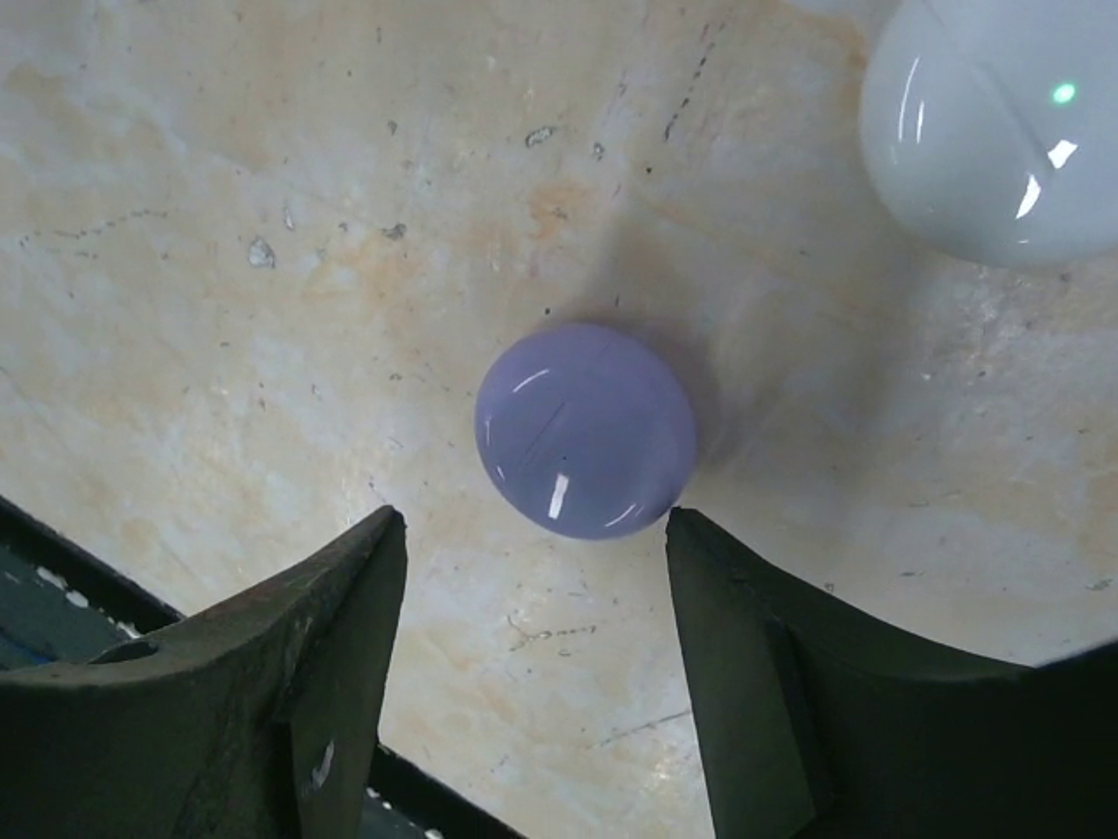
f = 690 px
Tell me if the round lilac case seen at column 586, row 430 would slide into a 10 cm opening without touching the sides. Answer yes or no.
yes
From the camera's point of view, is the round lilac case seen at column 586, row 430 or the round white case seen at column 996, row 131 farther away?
the round lilac case
